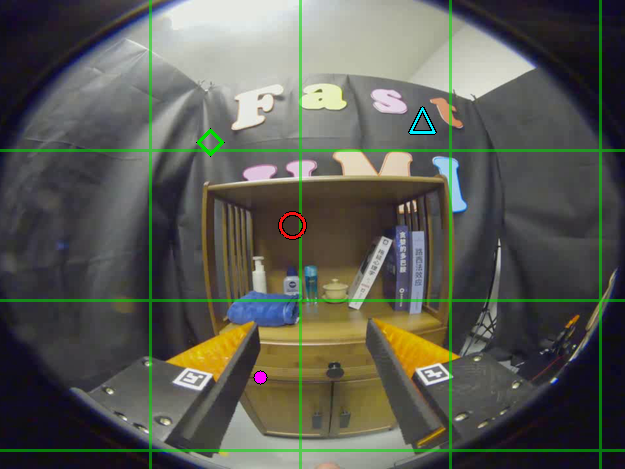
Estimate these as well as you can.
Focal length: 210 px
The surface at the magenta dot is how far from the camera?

about 43.4 cm

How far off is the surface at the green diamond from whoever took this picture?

about 94.6 cm

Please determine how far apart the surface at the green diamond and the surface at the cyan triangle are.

about 115.9 cm

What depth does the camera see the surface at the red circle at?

about 87.2 cm

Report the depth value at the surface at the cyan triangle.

about 90.8 cm

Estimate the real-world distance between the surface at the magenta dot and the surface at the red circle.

about 65.3 cm

